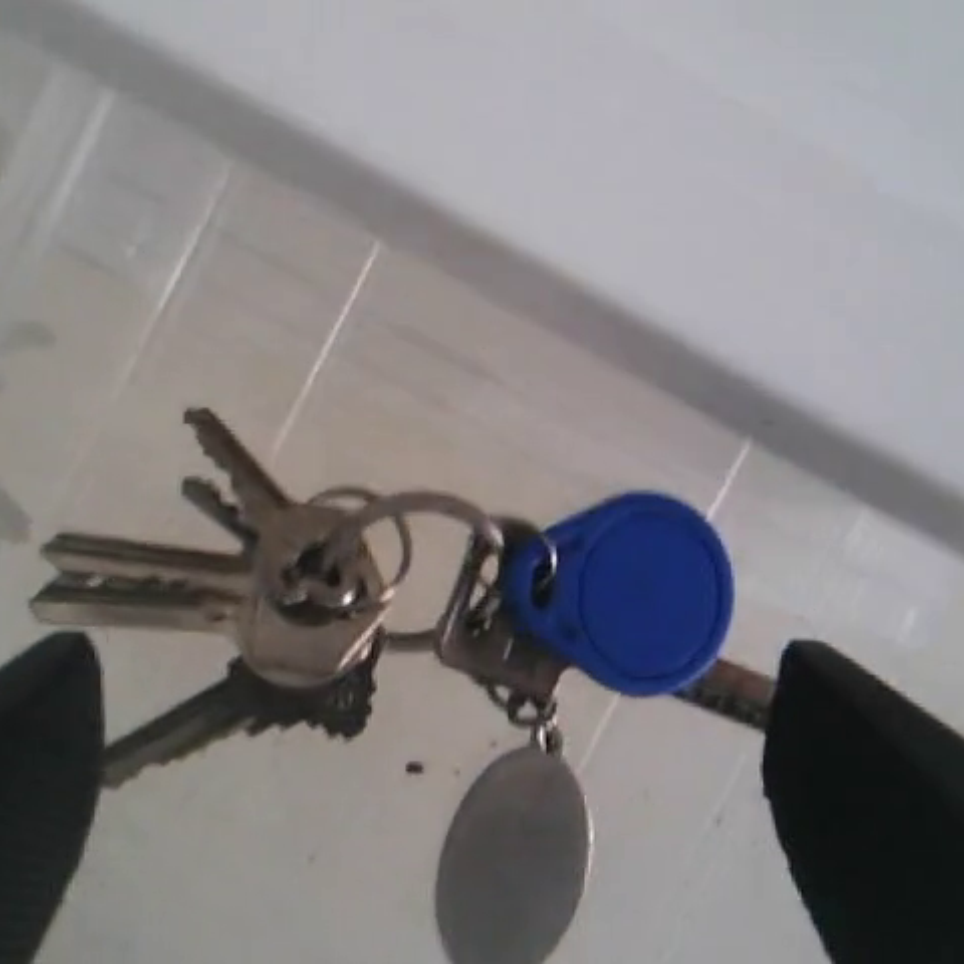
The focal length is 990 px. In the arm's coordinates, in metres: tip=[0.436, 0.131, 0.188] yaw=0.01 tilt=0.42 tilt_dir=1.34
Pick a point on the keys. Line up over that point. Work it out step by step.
Keys: pixel (470, 613)
Where the gripper would land: (425, 653)
Error right in the picture ≈ 0.006 m
Error up in the picture ≈ 0.007 m
Picture right, in the arm's axes = (cos(yaw), sin(yaw)) = (cos(0.01), sin(0.01)) = (1.000, 0.010)
Picture up, in the arm's axes = (-sin(yaw), cos(yaw)) = (-0.010, 1.000)
Move = error right × picture right + error up × picture up = 0.006 × (1.000, 0.010) + 0.007 × (-0.010, 1.000) = (0.006, 0.007) m
New position = tip + move = (0.436, 0.131) + (0.006, 0.007) = (0.442, 0.138) m
Distance to move = √(0.006² + 0.007²) = 0.009 m
Lined up to begin with (within 0.02 m)? 0.009 < 0.02, so yes
